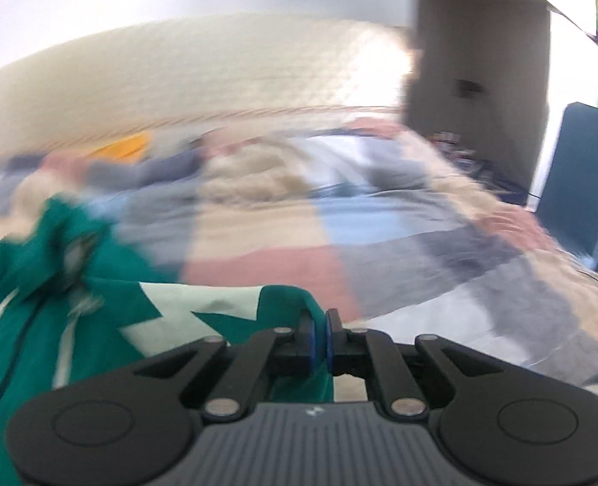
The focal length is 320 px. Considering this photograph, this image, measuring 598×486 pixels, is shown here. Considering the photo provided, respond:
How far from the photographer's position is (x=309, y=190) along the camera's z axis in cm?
67.9

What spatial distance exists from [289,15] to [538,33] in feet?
3.314

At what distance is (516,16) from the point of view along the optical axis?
2.743 ft

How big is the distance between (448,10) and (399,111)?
58.1 cm

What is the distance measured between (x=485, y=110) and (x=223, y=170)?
123.7 cm

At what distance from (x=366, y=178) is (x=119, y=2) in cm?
110.2

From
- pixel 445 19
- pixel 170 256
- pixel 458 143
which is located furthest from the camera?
pixel 458 143

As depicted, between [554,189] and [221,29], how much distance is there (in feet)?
4.545

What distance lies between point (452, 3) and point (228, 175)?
1.269m

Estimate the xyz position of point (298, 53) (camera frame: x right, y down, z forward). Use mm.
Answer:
(-11, -653, 950)

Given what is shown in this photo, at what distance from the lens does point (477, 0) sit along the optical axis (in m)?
0.903

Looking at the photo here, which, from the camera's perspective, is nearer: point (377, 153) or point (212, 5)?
point (377, 153)

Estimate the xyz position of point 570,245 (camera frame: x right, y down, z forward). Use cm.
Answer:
(101.8, 1.4, 86.3)

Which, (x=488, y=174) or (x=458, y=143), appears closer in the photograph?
(x=488, y=174)

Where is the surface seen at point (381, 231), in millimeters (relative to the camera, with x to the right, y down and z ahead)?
(158, -23, 593)

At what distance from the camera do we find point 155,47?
2.661 ft

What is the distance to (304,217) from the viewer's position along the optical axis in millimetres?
627

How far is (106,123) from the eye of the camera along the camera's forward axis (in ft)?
2.845

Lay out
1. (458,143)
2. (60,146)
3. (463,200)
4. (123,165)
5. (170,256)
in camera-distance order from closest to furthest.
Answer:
(170,256)
(123,165)
(463,200)
(60,146)
(458,143)

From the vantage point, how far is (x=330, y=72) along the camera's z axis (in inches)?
39.77

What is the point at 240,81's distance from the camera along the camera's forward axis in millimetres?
942

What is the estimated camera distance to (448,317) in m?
0.368
